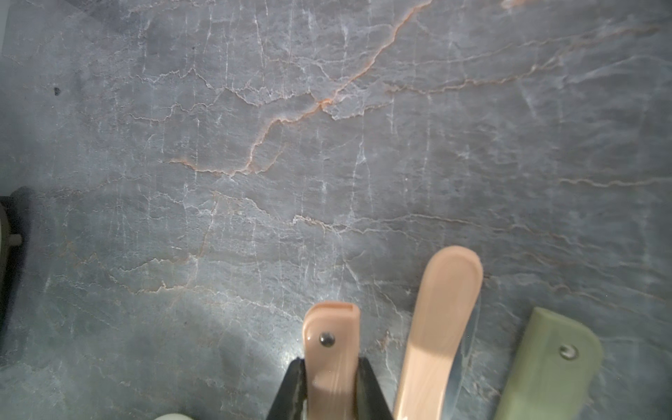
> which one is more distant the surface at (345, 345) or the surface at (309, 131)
The surface at (309, 131).
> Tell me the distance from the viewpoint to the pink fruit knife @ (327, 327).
0.085 meters.
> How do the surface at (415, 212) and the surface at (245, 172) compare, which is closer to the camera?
The surface at (415, 212).
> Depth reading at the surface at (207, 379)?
0.168 meters.
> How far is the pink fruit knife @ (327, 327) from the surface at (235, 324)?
0.104 meters.
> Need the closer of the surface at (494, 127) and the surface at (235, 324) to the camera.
The surface at (494, 127).
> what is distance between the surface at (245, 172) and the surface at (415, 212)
0.112 meters.
